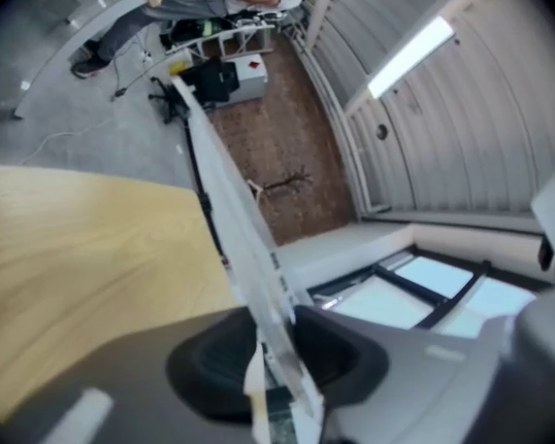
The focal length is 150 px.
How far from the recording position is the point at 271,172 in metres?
2.473

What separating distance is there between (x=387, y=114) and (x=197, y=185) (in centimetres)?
301.6

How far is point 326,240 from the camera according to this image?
211.8 centimetres

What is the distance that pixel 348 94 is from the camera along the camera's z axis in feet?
7.131

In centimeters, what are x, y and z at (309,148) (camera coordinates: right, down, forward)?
(56.0, -126.7, 253.0)

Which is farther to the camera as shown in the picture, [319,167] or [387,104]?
[319,167]

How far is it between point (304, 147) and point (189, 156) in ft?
6.325

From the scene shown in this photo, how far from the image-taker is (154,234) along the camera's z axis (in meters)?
0.190

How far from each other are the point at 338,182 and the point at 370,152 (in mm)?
752

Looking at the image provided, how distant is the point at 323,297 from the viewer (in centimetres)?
140.8

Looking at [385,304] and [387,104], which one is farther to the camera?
[387,104]

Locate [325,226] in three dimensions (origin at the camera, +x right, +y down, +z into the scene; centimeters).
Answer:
(83.0, 6.8, 262.3)

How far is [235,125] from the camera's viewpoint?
2348 mm

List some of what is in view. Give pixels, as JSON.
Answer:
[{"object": "clear plastic bag", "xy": [235, 233]}, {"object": "table", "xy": [44, 254]}]

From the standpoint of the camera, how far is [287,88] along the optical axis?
7.852ft

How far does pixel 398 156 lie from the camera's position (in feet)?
5.814

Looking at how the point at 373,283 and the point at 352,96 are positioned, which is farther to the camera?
the point at 352,96

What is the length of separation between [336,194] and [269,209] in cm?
120.8
